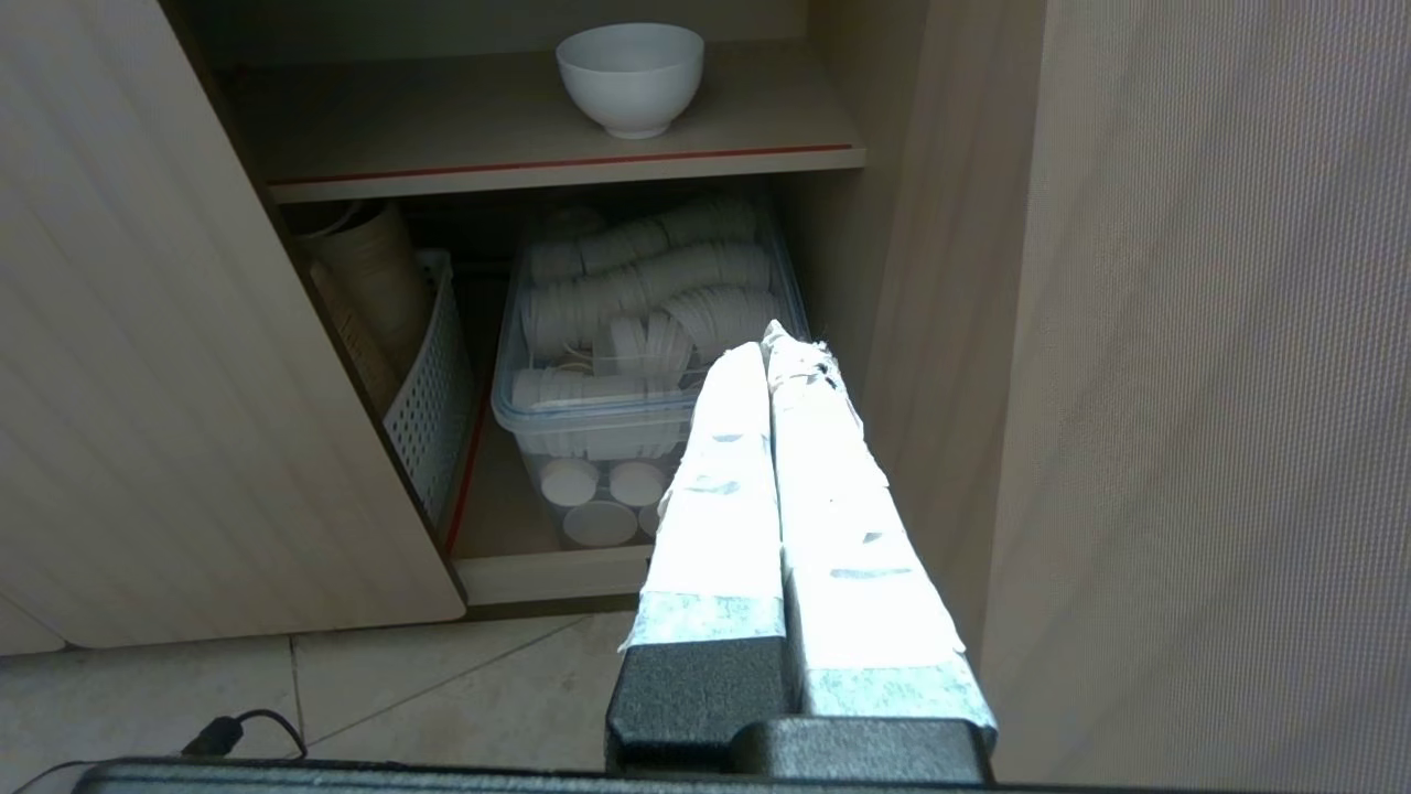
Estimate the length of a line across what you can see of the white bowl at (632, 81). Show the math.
Actual size ≈ 10.1 cm
Opposite edges: (563, 81), (699, 81)
Size in pixels = 699 - 563 = 136 px
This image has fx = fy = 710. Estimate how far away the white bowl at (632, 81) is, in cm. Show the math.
Distance from the camera = focal length × actual size / size in pixels = 710 × 10.1 / 136 = 52.7 cm
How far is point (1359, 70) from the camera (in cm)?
17.4
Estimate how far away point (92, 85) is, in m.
0.357
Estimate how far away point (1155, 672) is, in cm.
28.0
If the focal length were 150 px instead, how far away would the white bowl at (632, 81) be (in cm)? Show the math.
Distance from the camera = focal length × actual size / size in pixels = 150 × 10.1 / 136 = 11.1 cm
